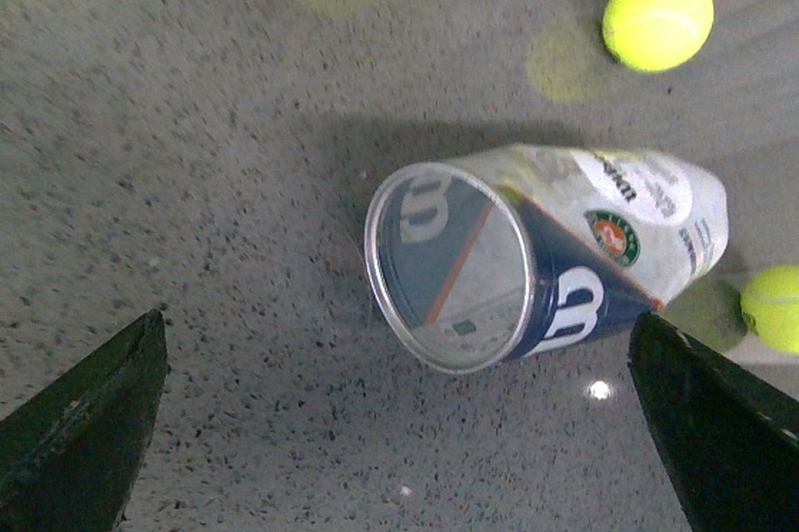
find the forward offset of the can from the fingertips along the tool axis
Answer in cm. Answer: roughly 7.1 cm
What's the lateral misalignment of the can relative to the jaws in cm? Answer: 4.7 cm to the right
